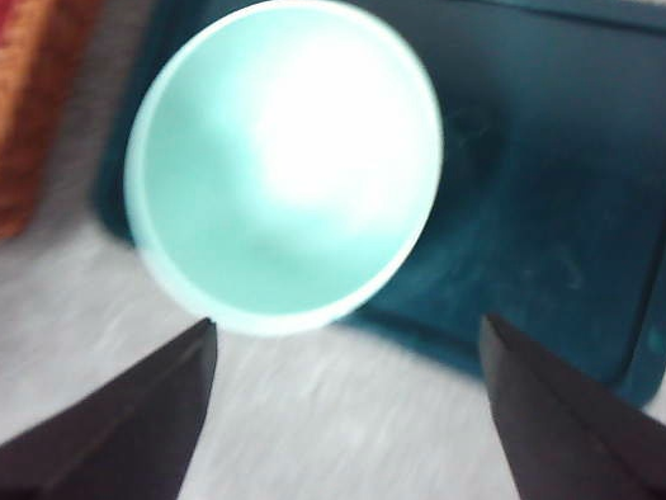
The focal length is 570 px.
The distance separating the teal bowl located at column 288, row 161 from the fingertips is 152 millimetres.
